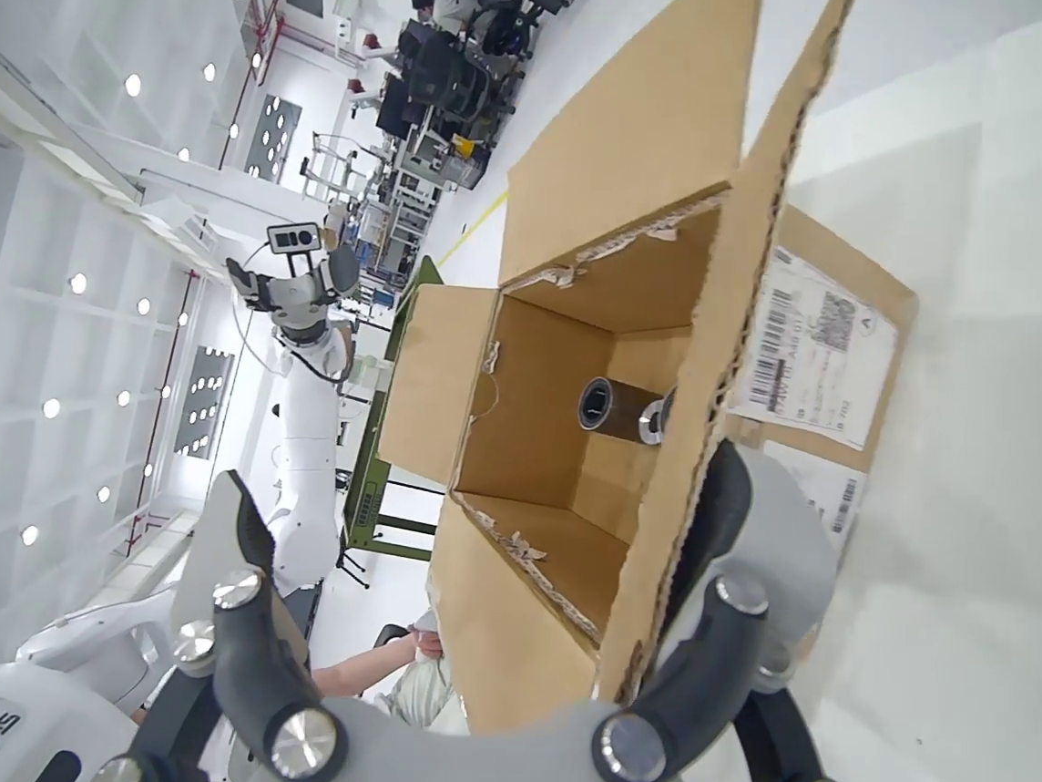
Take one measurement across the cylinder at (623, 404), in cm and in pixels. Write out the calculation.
Physical size ~ 4.9 cm
Opposite edges: (615, 436), (629, 384)
Size in pixels = sqrt((629 - 615)**2 + (436 - 384)**2) = 54 px
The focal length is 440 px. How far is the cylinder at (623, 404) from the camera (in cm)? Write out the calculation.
Depth = focal length * physical size / size in pixels = 440 * 4.9 / 54 = 39.9 cm
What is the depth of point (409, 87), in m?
3.168
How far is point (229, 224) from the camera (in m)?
4.811
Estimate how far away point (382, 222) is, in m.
4.839
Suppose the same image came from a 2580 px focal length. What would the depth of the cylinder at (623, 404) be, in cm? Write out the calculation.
Depth = focal length * physical size / size in pixels = 2580 * 4.9 / 54 = 234.1 cm
